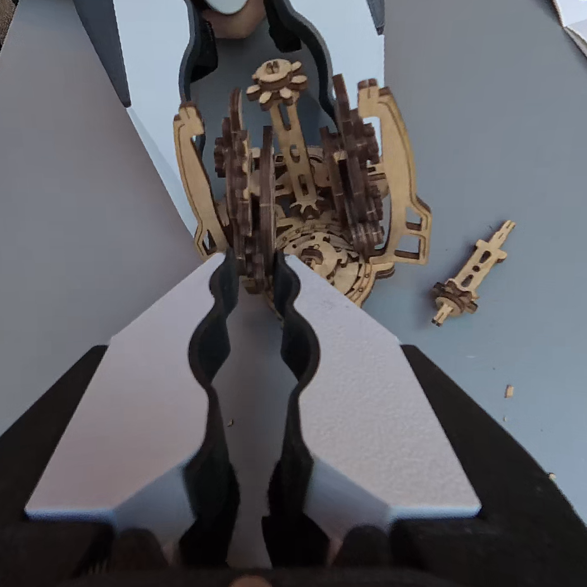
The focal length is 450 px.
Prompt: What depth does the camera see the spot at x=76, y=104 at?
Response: 24 cm

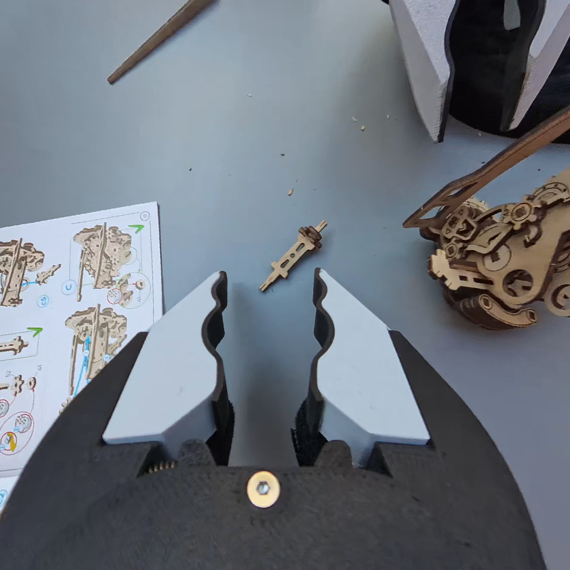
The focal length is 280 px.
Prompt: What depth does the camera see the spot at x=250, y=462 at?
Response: 14 cm

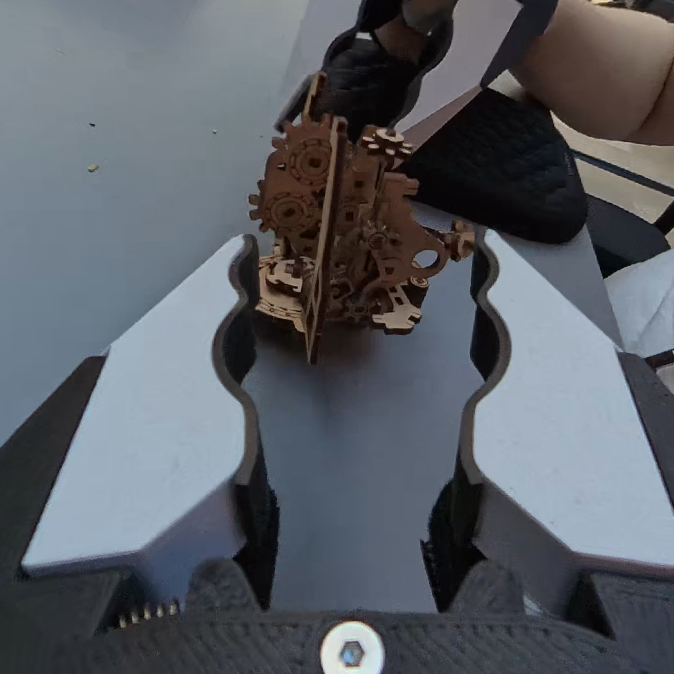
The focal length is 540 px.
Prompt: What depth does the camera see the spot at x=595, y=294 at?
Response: 29 cm

